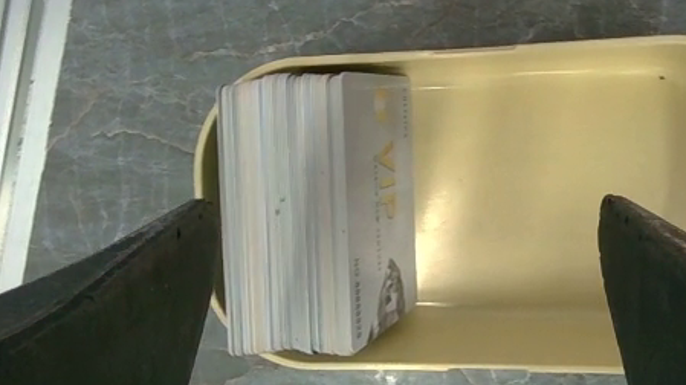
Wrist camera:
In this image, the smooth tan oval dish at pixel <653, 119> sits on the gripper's right.
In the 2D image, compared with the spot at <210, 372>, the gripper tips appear higher.
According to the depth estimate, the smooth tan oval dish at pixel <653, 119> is 23 cm from the camera.
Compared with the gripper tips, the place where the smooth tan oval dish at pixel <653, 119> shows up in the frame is higher.
